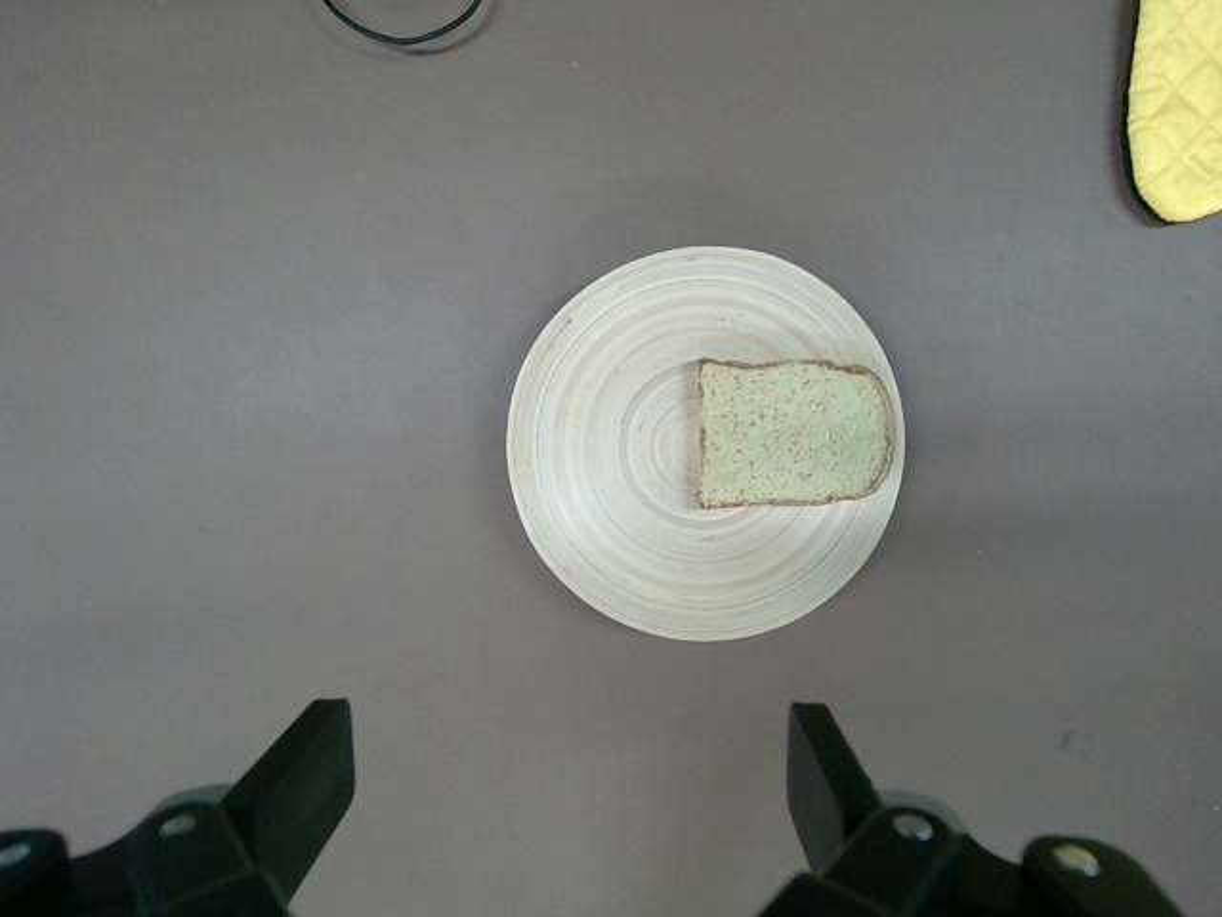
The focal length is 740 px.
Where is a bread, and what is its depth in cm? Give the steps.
Pixel: (795, 434)
Endpoints: (702, 433), (893, 436)
Apparent size = sqrt((893 - 702)^2 + (436 - 433)^2) = 191 px
Physical size: about 14.1 cm
Depth = focal length * physical size / apparent size = 740 * 14.1 / 191 = 54.6 cm
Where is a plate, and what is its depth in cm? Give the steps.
Pixel: (604, 409)
Endpoints: (506, 443), (904, 443)
Apparent size = 904 - 506 = 398 px
Physical size: about 30.1 cm
Depth = focal length * physical size / apparent size = 740 * 30.1 / 398 = 56.0 cm
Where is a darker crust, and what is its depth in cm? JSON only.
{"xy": [842, 367], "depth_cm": 54.6}
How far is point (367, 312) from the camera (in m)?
0.600
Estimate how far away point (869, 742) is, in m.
0.624
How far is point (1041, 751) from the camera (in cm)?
61.8
